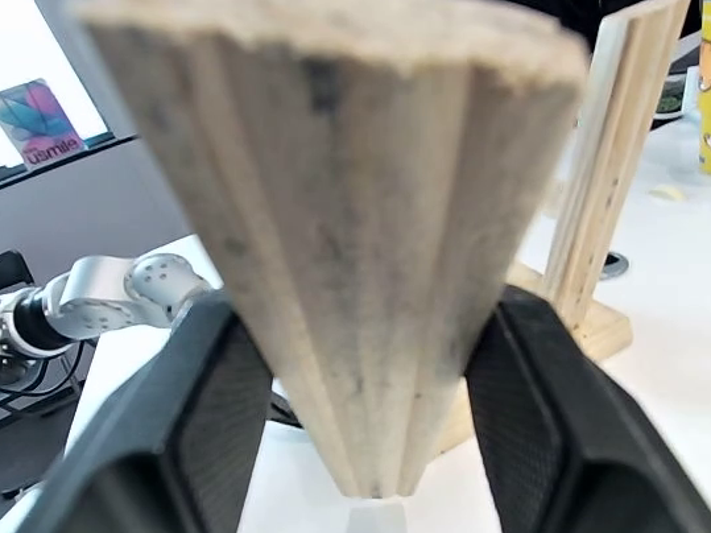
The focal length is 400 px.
* **point column 665, row 284 vs point column 397, row 281 nearer camera:** point column 397, row 281
* **sensor-to-point column 370, row 475 distance:** 0.120 m
* **distance from point column 665, row 284 to point column 321, row 318:** 0.411 m
* **measured depth of point column 321, row 318:** 0.064 m
* **distance camera to point column 520, row 302:** 0.070 m
* **shallower of point column 604, row 151 and point column 301, row 334:** point column 301, row 334
